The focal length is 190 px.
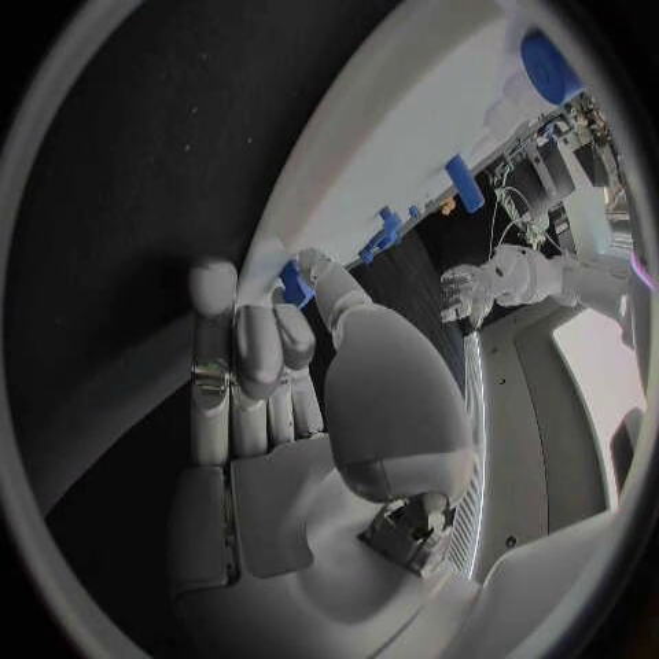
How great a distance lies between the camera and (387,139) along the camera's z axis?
46 mm

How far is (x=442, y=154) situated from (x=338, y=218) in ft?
0.264

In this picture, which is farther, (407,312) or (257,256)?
(407,312)

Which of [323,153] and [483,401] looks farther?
[483,401]

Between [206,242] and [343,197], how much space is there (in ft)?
0.185

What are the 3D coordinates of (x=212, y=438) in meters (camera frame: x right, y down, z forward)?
(-0.050, 0.040, 0.068)

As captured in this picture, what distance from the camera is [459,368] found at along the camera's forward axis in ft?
5.898

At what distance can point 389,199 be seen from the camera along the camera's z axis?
0.346 feet

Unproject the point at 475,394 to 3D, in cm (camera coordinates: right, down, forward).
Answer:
(164.8, 58.0, 155.6)

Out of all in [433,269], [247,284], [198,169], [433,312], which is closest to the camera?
[198,169]

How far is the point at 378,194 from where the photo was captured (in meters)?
0.086

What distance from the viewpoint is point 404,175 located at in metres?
0.082

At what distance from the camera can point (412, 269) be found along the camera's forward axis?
1667 mm

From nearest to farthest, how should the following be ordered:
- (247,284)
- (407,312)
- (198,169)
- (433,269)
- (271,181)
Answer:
(198,169) < (271,181) < (247,284) < (407,312) < (433,269)

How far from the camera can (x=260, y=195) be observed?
0.063 metres

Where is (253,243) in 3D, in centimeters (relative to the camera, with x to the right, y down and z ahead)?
(-3.5, -3.3, 8.3)

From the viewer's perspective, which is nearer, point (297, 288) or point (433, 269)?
point (297, 288)

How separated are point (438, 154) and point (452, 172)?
0.042m

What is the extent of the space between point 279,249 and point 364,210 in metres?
0.052

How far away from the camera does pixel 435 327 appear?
1.621 metres

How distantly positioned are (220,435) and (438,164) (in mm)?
185

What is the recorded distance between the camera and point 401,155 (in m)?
0.060
